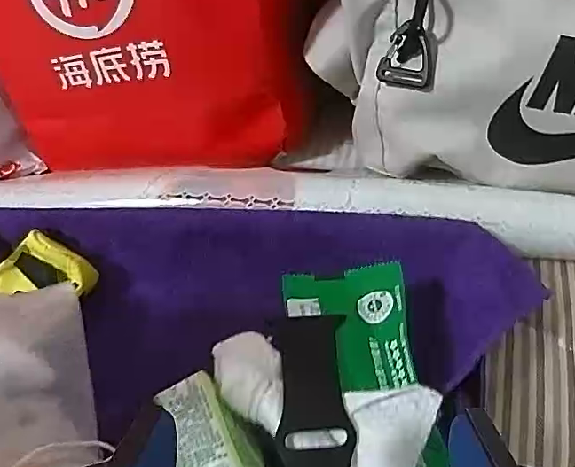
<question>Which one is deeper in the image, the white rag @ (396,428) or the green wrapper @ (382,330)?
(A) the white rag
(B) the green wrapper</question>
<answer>B</answer>
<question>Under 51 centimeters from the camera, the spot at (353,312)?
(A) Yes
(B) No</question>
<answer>A</answer>
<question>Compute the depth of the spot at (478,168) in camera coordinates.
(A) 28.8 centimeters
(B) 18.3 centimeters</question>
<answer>A</answer>
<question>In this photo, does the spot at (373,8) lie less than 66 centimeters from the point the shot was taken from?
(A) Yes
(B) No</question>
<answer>A</answer>
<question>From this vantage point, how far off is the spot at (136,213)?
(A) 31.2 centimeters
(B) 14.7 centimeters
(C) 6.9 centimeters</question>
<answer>A</answer>
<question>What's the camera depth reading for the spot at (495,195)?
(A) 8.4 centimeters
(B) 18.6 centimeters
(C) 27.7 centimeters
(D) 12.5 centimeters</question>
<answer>C</answer>
